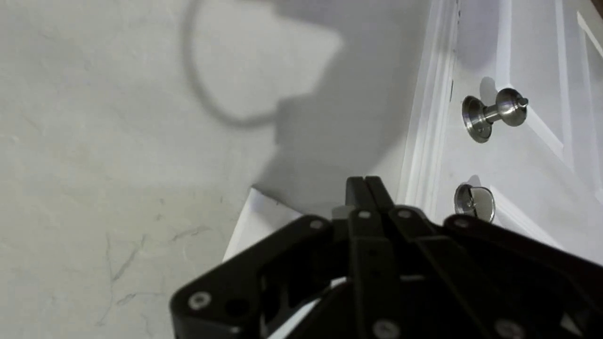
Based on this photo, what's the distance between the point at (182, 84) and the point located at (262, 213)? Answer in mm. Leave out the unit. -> 113
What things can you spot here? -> A white door with a metal knob and a round metal fitting below it, a pale wall with shadows, a white flat object, and a black gripper.
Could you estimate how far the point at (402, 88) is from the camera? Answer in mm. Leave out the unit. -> 402
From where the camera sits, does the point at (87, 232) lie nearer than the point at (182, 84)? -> yes
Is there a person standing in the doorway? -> No, nobody is visible.
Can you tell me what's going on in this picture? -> A black gripper holds something flat and white near a pale, scuffed wall, next to a white panelled door with shiny metal hardware.
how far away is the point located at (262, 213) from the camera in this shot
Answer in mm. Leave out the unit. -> 269
